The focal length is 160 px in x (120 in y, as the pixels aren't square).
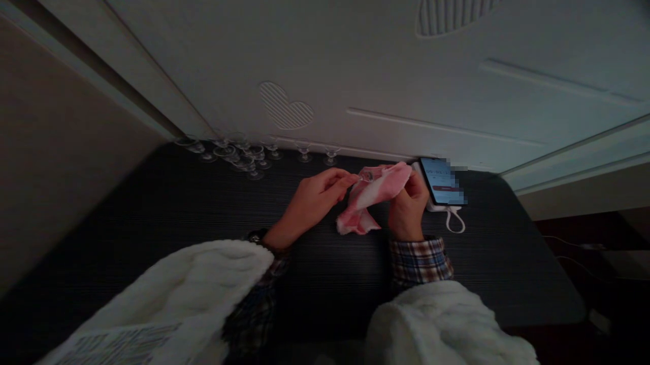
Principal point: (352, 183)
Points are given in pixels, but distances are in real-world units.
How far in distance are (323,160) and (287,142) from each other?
88mm

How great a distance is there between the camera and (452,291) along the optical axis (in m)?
0.189

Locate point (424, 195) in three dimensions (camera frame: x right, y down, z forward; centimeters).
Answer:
(10.0, 2.2, 22.2)

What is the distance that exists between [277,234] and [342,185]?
0.338ft

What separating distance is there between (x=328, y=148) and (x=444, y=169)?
0.842ft

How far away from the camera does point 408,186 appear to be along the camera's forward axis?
0.232 metres

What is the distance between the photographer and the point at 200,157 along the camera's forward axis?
0.304 m

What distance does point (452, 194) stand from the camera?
311 millimetres

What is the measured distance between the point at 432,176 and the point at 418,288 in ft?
0.828

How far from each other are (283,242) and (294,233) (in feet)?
0.056

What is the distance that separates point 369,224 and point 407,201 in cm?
8.3

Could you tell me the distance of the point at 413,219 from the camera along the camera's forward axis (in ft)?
0.694

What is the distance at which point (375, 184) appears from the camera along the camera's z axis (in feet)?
0.694

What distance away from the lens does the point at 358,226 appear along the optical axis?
0.252 metres

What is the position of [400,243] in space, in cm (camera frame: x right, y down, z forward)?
(6.7, 11.0, 22.1)

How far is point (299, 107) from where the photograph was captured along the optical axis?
25.3cm

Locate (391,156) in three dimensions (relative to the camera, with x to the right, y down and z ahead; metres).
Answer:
(0.086, -0.078, 0.348)

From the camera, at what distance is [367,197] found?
21.5 centimetres
